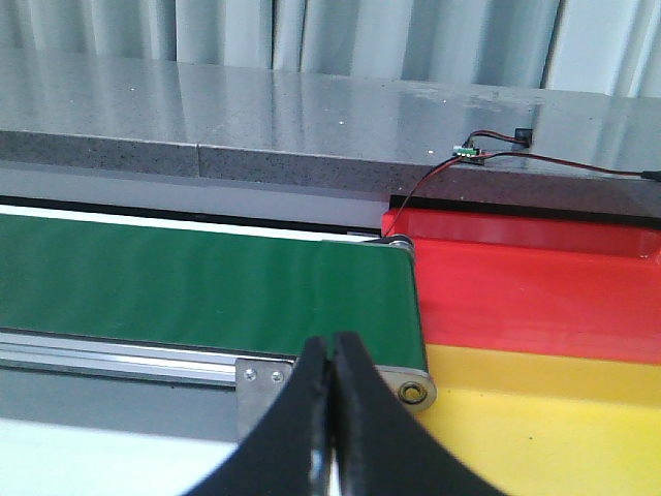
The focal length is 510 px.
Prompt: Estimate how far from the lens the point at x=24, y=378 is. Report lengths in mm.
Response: About 362mm.

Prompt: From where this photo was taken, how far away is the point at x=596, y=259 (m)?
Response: Around 0.568m.

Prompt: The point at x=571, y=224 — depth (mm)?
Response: Approximately 574mm.

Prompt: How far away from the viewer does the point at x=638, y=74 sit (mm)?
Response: Maybe 1064mm.

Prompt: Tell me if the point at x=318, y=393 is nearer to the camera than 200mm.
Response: yes

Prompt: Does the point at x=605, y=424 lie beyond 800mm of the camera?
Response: no

